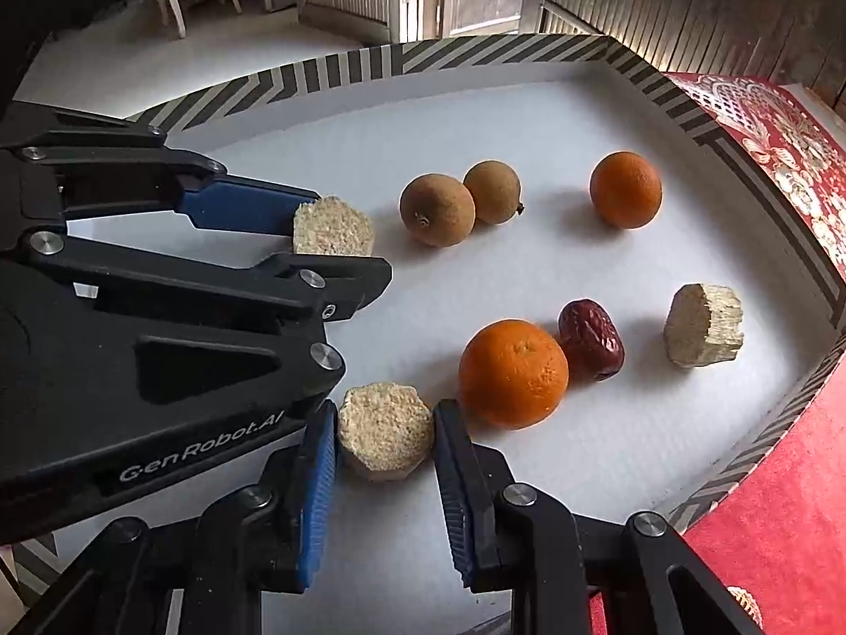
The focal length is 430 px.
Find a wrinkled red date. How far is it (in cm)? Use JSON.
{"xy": [589, 339], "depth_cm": 12.0}
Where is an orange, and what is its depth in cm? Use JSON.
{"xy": [512, 368], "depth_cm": 10.8}
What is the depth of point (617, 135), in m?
0.20
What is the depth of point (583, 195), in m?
0.17
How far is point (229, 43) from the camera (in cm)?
190.7
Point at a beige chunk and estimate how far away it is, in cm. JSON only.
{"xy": [387, 431], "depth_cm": 11.1}
